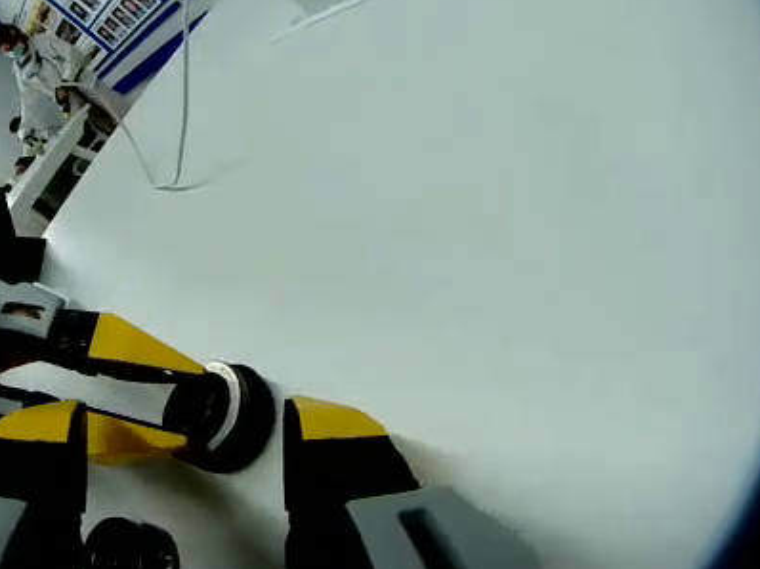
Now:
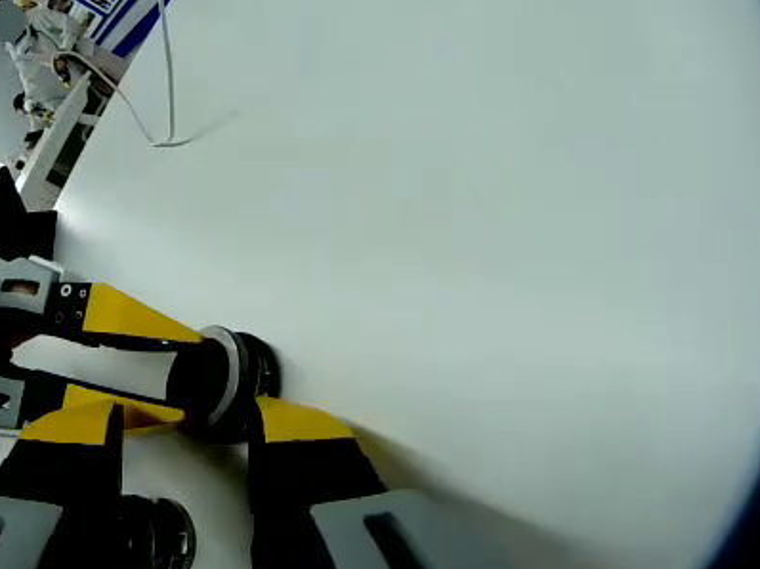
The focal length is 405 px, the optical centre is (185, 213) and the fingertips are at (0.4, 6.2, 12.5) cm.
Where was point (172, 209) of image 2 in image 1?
[172, 251]
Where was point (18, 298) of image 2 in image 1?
[19, 321]
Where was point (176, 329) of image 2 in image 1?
[181, 360]
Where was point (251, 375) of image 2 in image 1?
[252, 408]
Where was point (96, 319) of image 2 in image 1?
[102, 347]
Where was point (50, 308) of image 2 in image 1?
[54, 333]
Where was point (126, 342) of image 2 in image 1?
[128, 371]
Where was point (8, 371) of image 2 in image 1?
[4, 391]
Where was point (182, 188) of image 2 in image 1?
[184, 232]
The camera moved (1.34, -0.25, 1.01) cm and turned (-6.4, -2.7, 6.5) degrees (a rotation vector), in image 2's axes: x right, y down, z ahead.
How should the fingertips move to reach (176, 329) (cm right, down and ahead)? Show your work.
Match in image 1: (181, 360)
Lens distortion: small
Corrected for the turn = (181, 360) rotated by (6.4, 2.7, -6.5) degrees = (214, 309)
Disparity in x = 214 - 176 = 38 px
Pixels from centre = 214 - 185 = 29 px
Depth = (focal length * move right - pixels from centre * move ahead) / disparity = (405 * 1.34 - 29 * 1.01) / 38 = (542.7 - 29.29) / 38 = 513.41 / 38 = 13.5 cm
Right of the camera = (x - centre x) * depth / focal length = (176 - 185) * 13.5 / 405 = -0.3 cm
Down from the camera = (y - centre y) * depth / focal length = (329 - 213) * 13.5 / 405 = 3.9 cm
From the fingertips = (right, down, depth) - fingertips = (-0.3, 3.9, 13.5) - (0.4, 6.2, 12.5) = (-0.7, -2.3, 1.0) cm
Between the fingers? no
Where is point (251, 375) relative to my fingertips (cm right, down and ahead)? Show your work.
Match in image 1: (252, 408)
Lens distortion: too large to triangulate
Depth by eye: about 12.3 cm
Right of the camera: about 2.2 cm
Down from the camera: about 5.3 cm
From the fingertips = (right, down, depth) - fingertips = (2.2, 5.3, 12.3) - (0.4, 6.2, 12.5) = (1.8, -0.9, -0.2) cm
Between the fingers? yes
